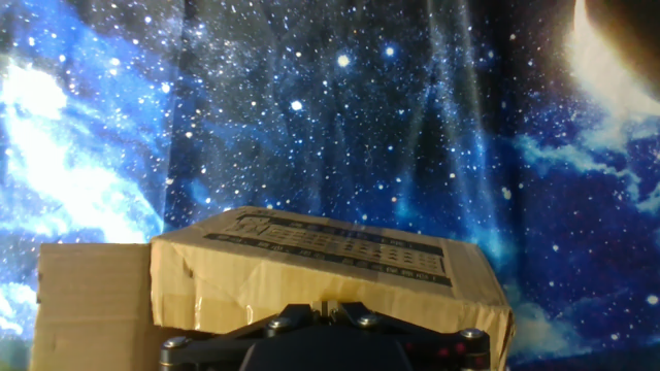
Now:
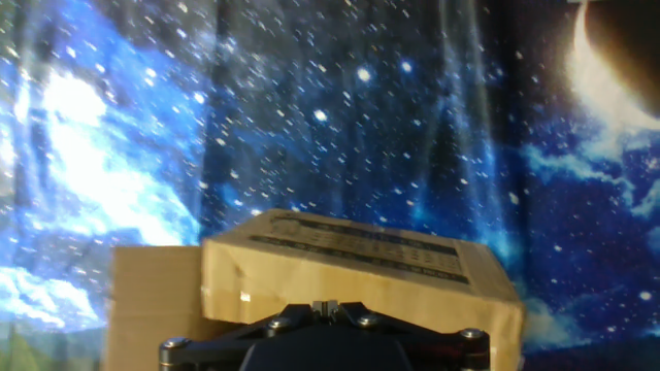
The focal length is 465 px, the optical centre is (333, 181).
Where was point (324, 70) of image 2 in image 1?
[300, 56]
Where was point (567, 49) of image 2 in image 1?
[566, 30]
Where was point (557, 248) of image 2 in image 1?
[555, 248]
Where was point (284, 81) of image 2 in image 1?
[257, 69]
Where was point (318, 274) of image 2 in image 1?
[280, 276]
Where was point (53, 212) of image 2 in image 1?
[12, 212]
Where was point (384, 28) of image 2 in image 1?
[364, 9]
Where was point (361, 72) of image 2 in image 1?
[340, 58]
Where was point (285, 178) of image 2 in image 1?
[258, 174]
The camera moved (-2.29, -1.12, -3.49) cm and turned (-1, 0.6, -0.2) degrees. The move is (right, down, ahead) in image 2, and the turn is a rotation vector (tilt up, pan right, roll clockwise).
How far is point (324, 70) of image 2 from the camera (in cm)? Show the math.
In image 1: (300, 56)
Lens distortion: small
With the camera's turn undone = (300, 56) rotated by (1, -0.6, 0.2) degrees = (295, 47)
Shift in x = 295 - 324 = -29 px
Pixels from centre = 295 - 333 = -38 px
Depth = (focal length * move right - pixels from centre * move ahead) / shift = (465 * (-2.29) - (-38) * (-3.49)) / (-29) = (-1064.85 - 132.62) / (-29) = -1197.47 / (-29) = 41.3 cm
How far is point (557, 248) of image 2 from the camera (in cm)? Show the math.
In image 1: (555, 248)
Lens distortion: small
With the camera's turn undone = (555, 248) rotated by (1, -0.6, 0.2) degrees = (548, 240)
Shift in x = 548 - 557 = -9 px, too small to triangulate
Depth ≈ 40.5 cm
